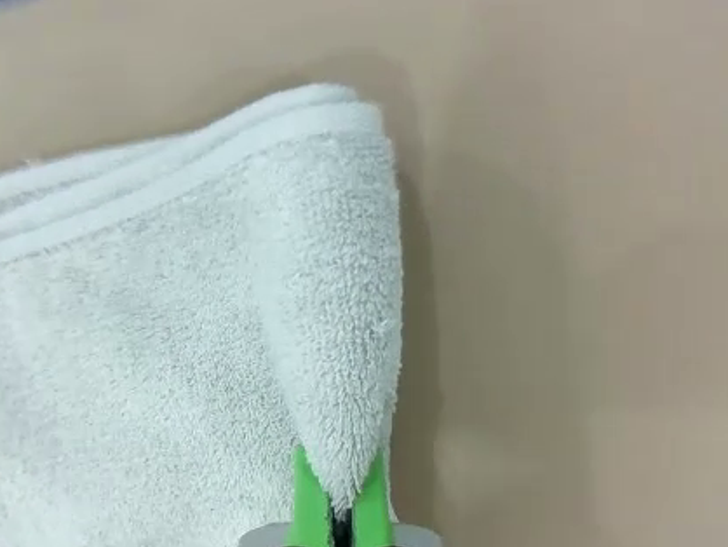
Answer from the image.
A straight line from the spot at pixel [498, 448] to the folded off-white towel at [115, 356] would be 111 millimetres long.
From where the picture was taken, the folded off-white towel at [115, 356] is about 159 millimetres away.
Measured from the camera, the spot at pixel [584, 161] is 167 millimetres away.
